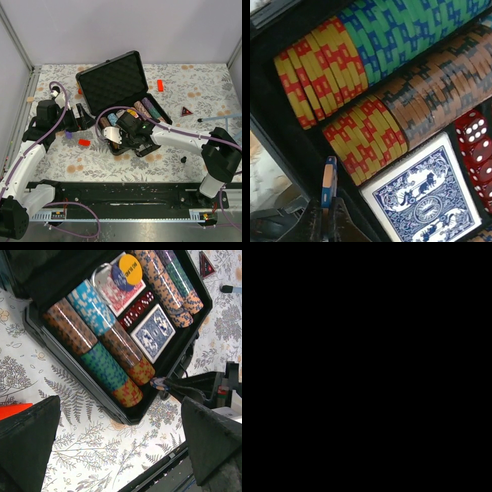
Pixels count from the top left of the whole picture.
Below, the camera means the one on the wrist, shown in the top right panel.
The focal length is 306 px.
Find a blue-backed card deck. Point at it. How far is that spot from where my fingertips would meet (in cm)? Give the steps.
Where the fingertips would meet: at (324, 203), depth ≈ 14.9 cm
Blue-backed card deck: at (425, 199), depth ≈ 20.3 cm
Ahead = object depth − fingertip depth = 20.3 − 14.9 = 5.4 cm
Right of the fingertips ≈ 6.7 cm
Down from the fingertips ≈ 0.4 cm
Distance = √(ahead² + right² + down²) = √(5.4² + 6.7² + 0.4²) = 8.6 cm
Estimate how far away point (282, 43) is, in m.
0.133
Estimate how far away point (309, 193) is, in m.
0.150
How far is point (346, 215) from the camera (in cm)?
11.5
